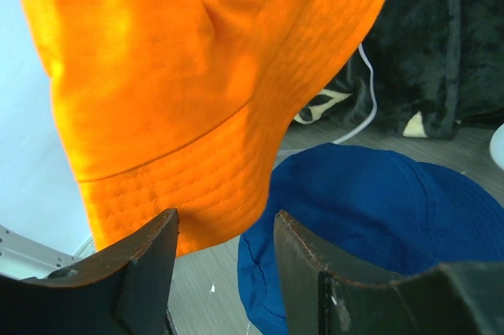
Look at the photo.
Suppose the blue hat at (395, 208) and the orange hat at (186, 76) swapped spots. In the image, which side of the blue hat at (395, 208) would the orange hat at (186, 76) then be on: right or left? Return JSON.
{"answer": "right"}
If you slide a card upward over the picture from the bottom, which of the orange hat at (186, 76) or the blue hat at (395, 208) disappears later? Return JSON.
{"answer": "the orange hat"}
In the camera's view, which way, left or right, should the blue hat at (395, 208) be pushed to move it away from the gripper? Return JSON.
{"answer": "right"}
